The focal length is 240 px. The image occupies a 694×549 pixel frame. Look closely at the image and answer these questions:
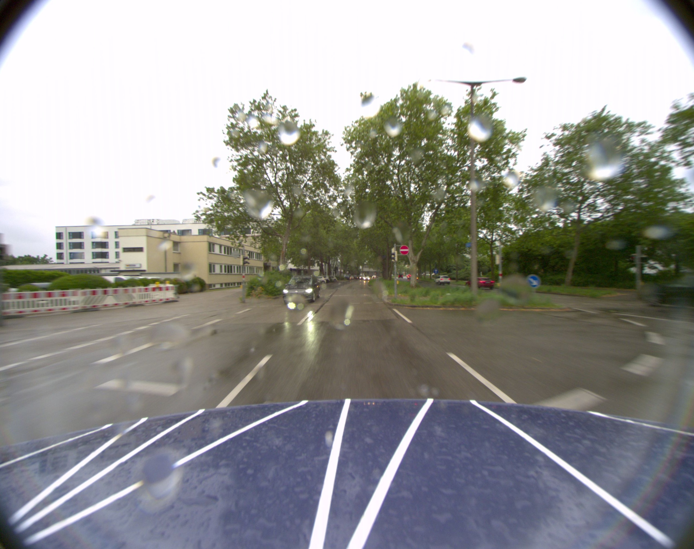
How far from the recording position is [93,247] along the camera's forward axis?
7349 cm

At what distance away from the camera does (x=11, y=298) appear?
10166 mm

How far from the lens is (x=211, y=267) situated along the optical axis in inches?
1298

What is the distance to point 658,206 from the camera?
608 inches

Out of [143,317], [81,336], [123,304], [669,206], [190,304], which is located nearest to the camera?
[81,336]

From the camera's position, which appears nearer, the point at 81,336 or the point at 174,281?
the point at 81,336

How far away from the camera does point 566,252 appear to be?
34.4 metres

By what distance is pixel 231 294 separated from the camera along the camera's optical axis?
21.6m

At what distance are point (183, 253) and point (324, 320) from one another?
31.3m

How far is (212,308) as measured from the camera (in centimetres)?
1325

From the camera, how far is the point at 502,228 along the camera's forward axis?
114 ft

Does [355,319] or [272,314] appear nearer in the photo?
[355,319]

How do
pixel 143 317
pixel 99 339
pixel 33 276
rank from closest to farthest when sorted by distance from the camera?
pixel 99 339
pixel 143 317
pixel 33 276

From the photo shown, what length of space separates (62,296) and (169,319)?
530 centimetres

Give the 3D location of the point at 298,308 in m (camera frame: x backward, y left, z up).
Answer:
(-12.75, 2.60, -1.62)

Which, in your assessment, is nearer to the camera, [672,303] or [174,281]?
[672,303]

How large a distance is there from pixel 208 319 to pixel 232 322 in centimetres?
167

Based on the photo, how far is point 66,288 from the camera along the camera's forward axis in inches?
525

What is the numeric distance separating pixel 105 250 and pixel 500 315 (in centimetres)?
10261

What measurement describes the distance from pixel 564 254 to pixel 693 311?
21071mm

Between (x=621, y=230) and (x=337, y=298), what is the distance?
2642cm

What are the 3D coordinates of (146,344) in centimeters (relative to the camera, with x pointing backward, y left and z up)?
(-643, 534, -176)

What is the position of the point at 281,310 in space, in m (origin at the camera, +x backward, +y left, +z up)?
(-12.01, 3.30, -1.65)
